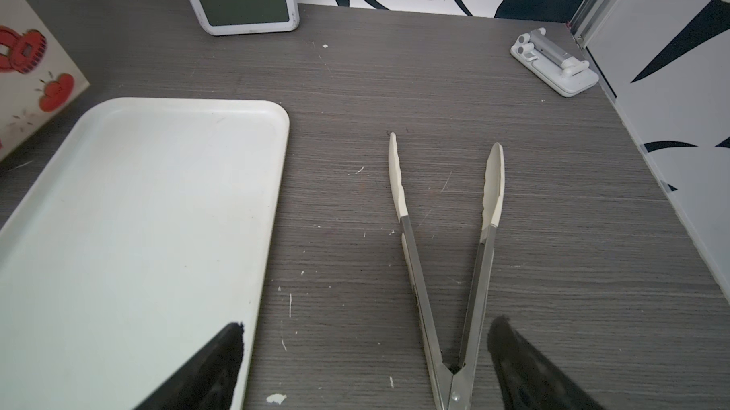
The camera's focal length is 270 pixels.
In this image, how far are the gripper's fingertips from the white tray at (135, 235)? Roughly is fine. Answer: 251 mm
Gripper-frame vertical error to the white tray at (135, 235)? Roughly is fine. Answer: 59 mm down
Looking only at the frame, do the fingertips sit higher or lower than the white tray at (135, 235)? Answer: lower
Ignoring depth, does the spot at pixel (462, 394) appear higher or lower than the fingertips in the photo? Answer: lower
